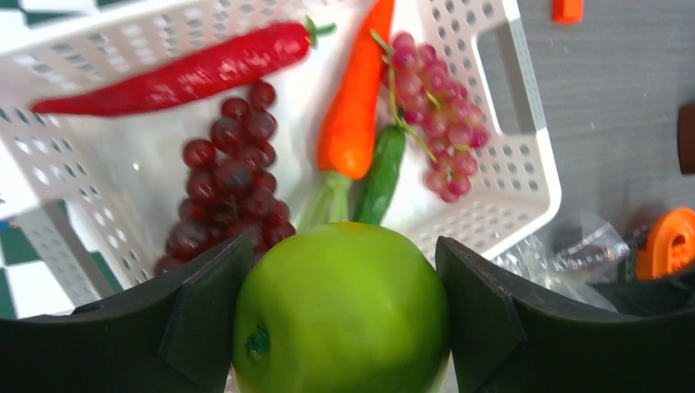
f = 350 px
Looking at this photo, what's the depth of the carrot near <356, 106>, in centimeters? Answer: 24.9 centimeters
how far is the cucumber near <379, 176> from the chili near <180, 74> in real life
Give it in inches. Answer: 5.9 inches
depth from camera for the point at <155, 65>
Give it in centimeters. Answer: 21.9 centimeters
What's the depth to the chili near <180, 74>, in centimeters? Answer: 21.9 centimeters
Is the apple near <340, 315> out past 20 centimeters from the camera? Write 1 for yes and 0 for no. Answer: 0
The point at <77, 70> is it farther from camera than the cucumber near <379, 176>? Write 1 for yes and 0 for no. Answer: 0
